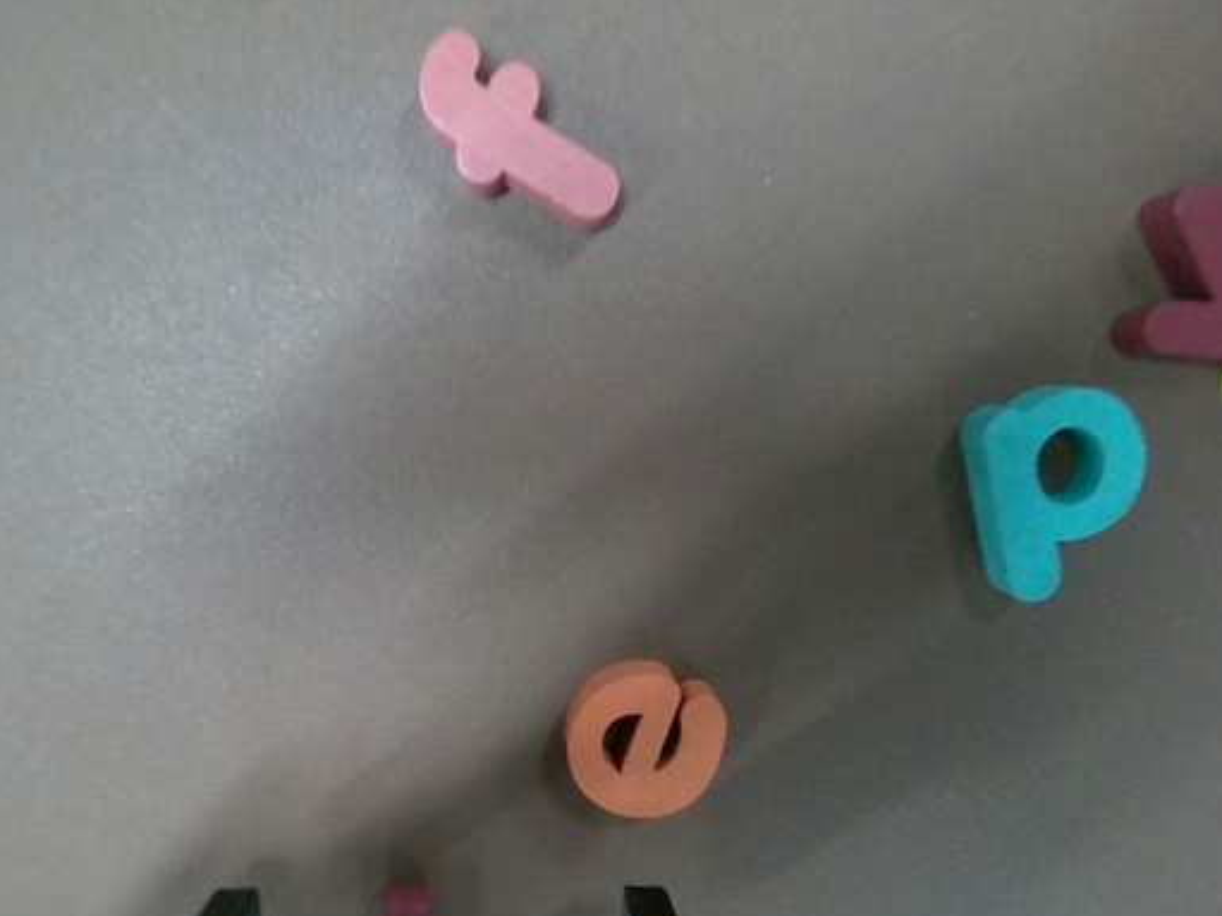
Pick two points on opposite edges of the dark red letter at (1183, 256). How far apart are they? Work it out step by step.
Real size ~ 2.5 cm
Endpoints: (1183, 190), (1183, 359)
Apparent size = 359 - 190 = 169 px
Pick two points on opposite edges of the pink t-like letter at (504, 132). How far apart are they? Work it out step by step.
Real size ~ 3.3 cm
Endpoints: (430, 43), (581, 225)
Apparent size = sqrt((581 - 430)**2 + (225 - 43)**2) = 236 px
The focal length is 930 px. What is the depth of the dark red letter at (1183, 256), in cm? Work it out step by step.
Depth = focal length * real size / apparent size = 930 * 2.5 / 169 = 13.8 cm
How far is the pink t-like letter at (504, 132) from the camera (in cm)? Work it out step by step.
Depth = focal length * real size / apparent size = 930 * 3.3 / 236 = 13.0 cm
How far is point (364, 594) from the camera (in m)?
0.153
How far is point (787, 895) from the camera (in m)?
0.165
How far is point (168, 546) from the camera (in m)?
0.151
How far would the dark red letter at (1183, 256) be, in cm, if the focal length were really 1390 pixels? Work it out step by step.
Depth = focal length * real size / apparent size = 1390 * 2.5 / 169 = 20.6 cm
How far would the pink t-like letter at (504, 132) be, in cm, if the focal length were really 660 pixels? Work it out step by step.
Depth = focal length * real size / apparent size = 660 * 3.3 / 236 = 9.2 cm
